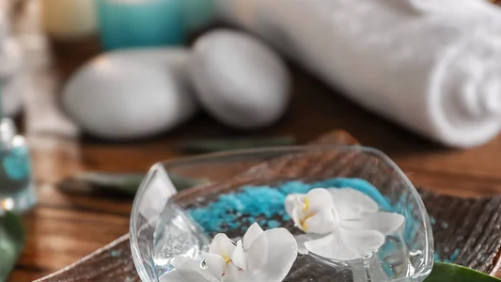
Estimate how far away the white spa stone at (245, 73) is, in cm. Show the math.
Edges: (190, 78), (290, 78)
Actual size ≈ 5.5 cm
Apparent size = 290 − 190 = 100 px
Focal length ≈ 1380 px
Depth = focal length × actual size / apparent size = 1380 × 5.5 / 100 = 75.9 cm
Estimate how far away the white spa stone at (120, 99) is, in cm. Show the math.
Edges: (61, 95), (194, 95)
Actual size ≈ 7.3 cm
Apparent size = 194 − 61 = 133 px
Depth = focal length × actual size / apparent size = 1380 × 7.3 / 133 = 75.7 cm
